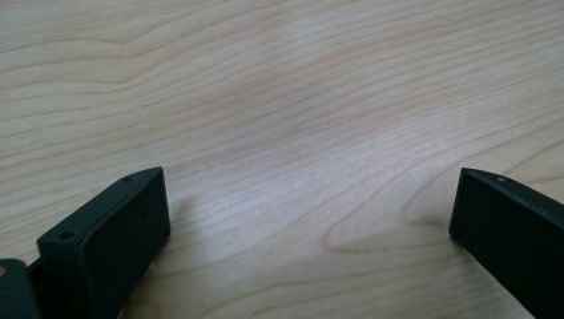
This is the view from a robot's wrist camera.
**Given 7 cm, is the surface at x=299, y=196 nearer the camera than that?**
no

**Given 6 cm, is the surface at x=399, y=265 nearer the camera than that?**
no

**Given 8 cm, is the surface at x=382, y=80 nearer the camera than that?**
no

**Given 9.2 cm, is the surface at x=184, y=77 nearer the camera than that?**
no

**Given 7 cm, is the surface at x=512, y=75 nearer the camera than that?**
no

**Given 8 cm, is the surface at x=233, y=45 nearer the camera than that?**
no

